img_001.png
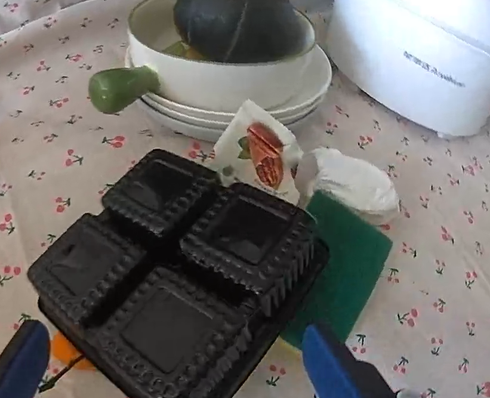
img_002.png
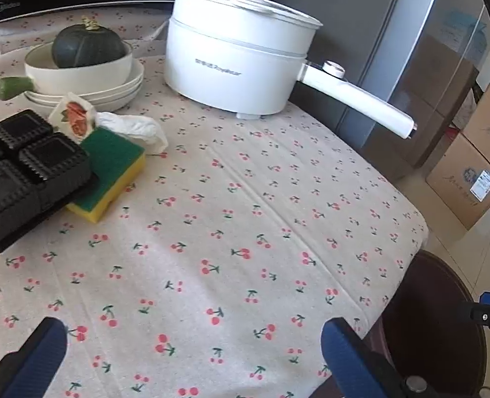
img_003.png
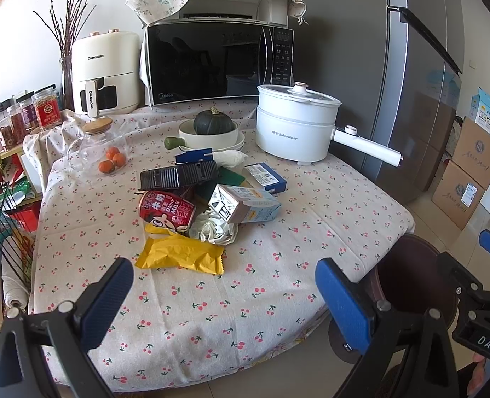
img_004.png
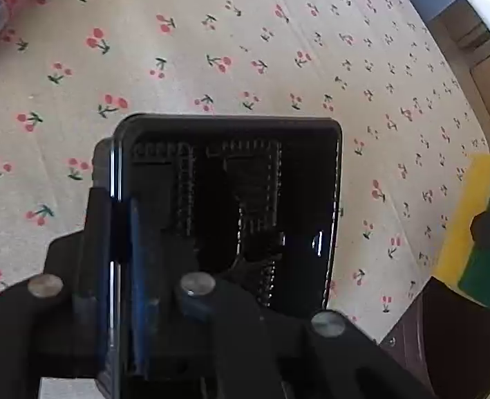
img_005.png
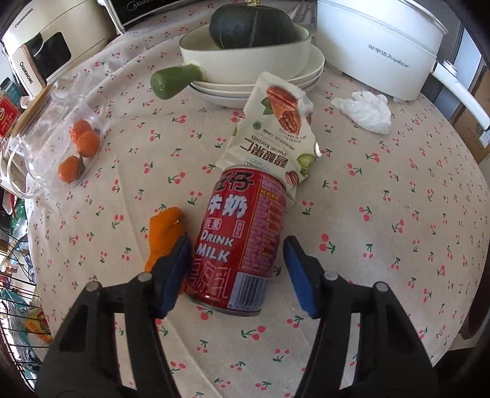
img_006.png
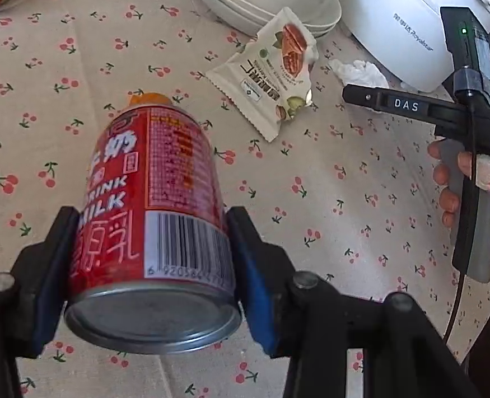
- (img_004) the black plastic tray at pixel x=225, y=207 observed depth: 16cm.
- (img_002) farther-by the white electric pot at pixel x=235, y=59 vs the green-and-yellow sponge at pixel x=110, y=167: 12cm.
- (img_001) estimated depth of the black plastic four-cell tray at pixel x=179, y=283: 14cm.
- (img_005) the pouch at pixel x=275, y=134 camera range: 15cm.
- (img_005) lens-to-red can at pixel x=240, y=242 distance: 9cm.
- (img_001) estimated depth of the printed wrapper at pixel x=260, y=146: 24cm.
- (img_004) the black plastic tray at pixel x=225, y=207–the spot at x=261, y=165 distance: 2cm.
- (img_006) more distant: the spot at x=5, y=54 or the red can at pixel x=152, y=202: The spot at x=5, y=54.
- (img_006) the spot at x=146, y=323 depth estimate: 9cm.
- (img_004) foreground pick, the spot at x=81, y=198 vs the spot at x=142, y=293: The spot at x=142, y=293.
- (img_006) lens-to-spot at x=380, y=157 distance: 33cm.
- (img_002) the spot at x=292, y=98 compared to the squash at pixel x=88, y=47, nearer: The squash at pixel x=88, y=47.
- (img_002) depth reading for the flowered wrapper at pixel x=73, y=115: 29cm.
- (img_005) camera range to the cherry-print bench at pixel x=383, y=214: 13cm.
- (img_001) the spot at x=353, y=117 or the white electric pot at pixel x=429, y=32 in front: The white electric pot at pixel x=429, y=32.
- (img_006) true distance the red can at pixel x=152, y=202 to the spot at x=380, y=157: 29cm.
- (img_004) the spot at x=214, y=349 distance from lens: 7cm.
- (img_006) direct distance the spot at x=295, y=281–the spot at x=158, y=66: 23cm.
